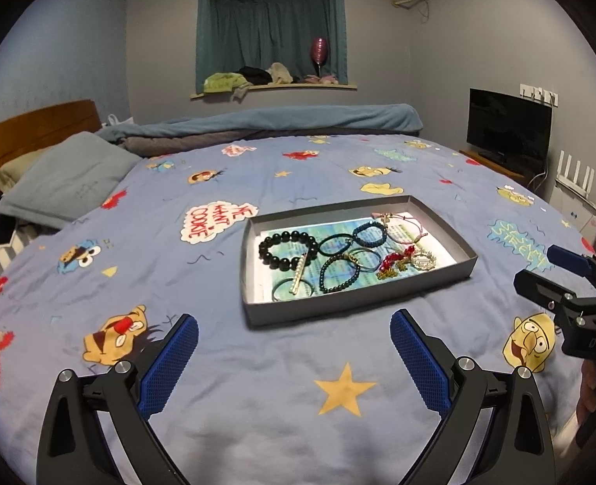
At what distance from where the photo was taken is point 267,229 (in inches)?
15.56

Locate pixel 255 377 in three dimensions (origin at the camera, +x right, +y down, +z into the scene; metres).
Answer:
(-0.038, 0.120, 0.189)

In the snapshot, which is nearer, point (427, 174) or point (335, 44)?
point (427, 174)

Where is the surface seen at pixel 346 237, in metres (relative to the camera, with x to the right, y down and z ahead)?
(0.075, -0.007, 0.369)

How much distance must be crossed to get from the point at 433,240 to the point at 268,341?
286 millimetres

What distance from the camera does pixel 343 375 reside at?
188 mm

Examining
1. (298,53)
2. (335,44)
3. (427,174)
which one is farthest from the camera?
(298,53)

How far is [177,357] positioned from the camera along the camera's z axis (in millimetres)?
81

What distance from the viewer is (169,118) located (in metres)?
1.874

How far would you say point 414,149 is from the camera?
34.41 inches

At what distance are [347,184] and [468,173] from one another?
1.591 ft

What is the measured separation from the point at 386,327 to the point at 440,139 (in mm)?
2254

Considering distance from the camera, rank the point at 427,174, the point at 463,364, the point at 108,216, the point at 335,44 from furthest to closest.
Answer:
the point at 335,44
the point at 427,174
the point at 108,216
the point at 463,364

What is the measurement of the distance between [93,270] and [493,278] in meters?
0.645

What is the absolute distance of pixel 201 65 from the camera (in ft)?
5.484

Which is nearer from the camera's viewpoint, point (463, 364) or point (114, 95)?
point (463, 364)

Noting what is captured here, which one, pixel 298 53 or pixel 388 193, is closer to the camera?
pixel 388 193

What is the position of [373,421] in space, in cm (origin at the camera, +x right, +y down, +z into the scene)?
(6.3, 14.6, 15.0)

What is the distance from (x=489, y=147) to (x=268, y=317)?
181.8 centimetres

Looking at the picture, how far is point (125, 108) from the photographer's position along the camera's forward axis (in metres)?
1.557

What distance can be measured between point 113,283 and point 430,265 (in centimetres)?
47.1

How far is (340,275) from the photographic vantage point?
0.302 m

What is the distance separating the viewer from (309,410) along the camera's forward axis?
0.163 m
